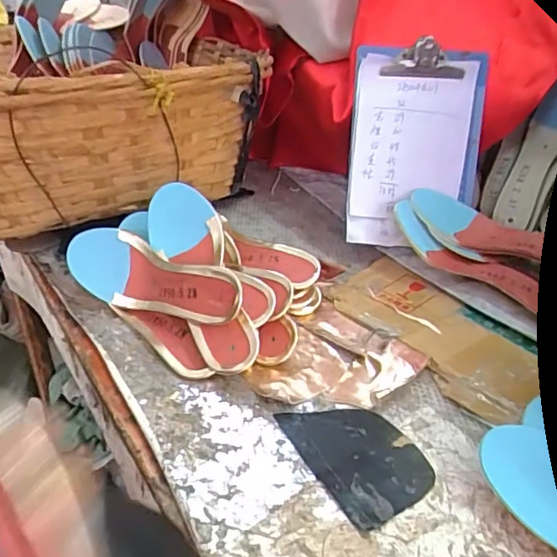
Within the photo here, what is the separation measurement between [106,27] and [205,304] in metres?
0.695

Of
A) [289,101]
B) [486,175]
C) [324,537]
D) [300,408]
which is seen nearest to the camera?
[324,537]

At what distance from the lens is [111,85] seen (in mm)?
485

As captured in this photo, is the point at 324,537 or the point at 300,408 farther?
the point at 300,408

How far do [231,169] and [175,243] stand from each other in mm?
153

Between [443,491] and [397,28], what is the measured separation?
0.504m

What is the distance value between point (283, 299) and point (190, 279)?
8.5 centimetres

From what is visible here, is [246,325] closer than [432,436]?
No

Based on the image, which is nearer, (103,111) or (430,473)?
(430,473)

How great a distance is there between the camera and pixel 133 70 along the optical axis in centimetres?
48.3

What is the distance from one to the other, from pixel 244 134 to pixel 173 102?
0.387ft

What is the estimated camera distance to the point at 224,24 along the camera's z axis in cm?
87.1

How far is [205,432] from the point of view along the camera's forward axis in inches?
16.14

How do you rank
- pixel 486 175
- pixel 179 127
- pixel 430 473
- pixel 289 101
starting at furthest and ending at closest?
pixel 289 101, pixel 486 175, pixel 179 127, pixel 430 473

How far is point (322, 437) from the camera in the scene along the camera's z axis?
40.9 cm

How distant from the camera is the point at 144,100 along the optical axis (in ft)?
1.663

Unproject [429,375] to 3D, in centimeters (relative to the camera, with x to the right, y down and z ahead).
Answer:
(13.0, 8.4, 46.0)

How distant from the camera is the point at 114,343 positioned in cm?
50.0

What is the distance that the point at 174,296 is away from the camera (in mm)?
486

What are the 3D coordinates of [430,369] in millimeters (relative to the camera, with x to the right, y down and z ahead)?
(132, 79, 463)

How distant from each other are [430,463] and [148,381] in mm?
236

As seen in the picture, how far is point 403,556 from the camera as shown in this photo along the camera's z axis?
330mm

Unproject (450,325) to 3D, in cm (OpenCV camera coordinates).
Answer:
(16.5, 4.5, 51.2)
